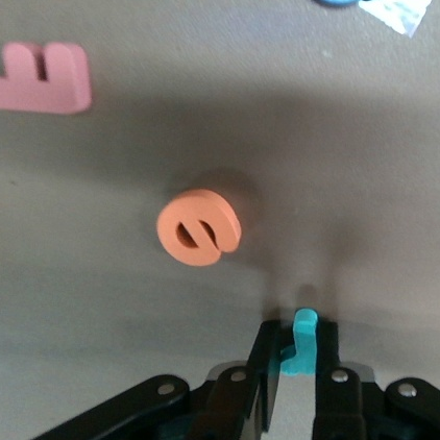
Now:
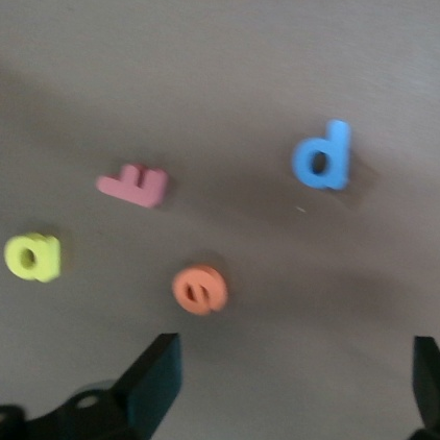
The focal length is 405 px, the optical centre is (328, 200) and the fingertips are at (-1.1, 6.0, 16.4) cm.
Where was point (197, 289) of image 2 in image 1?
[196, 227]
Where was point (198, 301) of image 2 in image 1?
[199, 244]
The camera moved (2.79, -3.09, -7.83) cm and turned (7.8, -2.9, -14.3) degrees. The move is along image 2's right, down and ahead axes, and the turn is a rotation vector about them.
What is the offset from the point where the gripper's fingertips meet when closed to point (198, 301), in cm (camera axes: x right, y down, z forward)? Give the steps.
Same point in image 1: (199, 244)
Lens distortion: small
Without the rotation = (199, 244) rotated by (-7.8, 2.9, 14.3) degrees = (205, 268)
Parallax in y = 268 - 301 = -33 px
Pixels from centre = 268 - 200 = 68 px
Depth = (focal length × move down - pixels from centre × move ahead) / parallax = (405 × (-3.09) - 68 × (-7.83)) / (-33) = (-1251.45 - (-532.44)) / (-33) = -719.01 / (-33) = 21.8 cm
Right of the camera = (x - centre x) × depth / focal length = (198 - 328) × 21.8 / 405 = -7.0 cm
Down from the camera = (y - centre y) × depth / focal length = (301 - 200) × 21.8 / 405 = 5.4 cm
Offset = (right, down, depth) - fingertips = (-7.0, 5.4, 21.8) - (-1.1, 6.0, 16.4) = (-5.9, -0.6, 5.4) cm
Between the fingers? no
